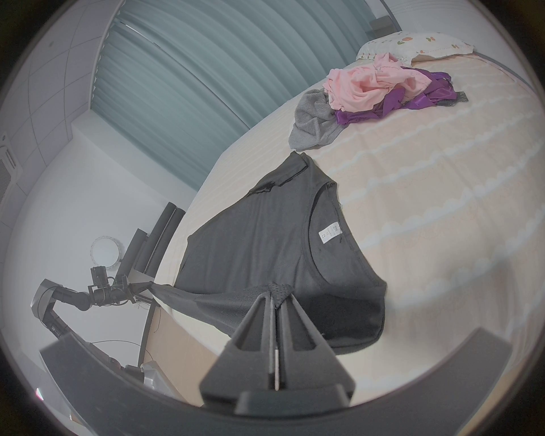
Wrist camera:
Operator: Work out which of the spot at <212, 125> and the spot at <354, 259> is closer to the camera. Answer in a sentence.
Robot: The spot at <354, 259> is nearer.
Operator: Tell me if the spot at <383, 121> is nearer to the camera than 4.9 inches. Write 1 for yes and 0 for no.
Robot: 0
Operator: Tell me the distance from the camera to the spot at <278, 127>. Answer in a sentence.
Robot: It's 26.4 inches away.
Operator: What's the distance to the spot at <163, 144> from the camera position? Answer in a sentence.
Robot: The camera is 67.0 inches from the spot at <163, 144>.
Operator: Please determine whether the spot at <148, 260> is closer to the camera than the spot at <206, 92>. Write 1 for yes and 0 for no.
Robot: 0
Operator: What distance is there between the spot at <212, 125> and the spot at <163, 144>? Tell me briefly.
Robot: Just about 37.1 inches.
